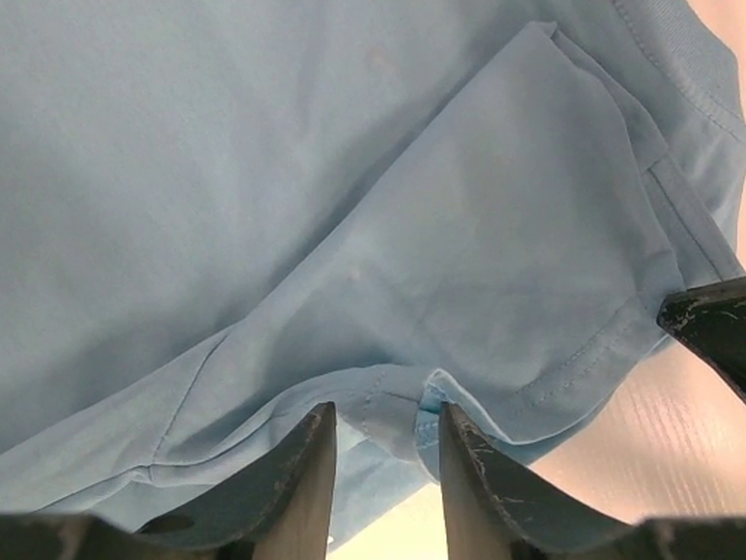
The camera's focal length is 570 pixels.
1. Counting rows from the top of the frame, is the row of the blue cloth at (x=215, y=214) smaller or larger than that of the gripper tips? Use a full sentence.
The row number is smaller for the blue cloth at (x=215, y=214).
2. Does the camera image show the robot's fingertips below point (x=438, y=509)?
No.
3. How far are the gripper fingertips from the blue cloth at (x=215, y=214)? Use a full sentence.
The straight-line distance between the gripper tips and the blue cloth is 3.1 in.
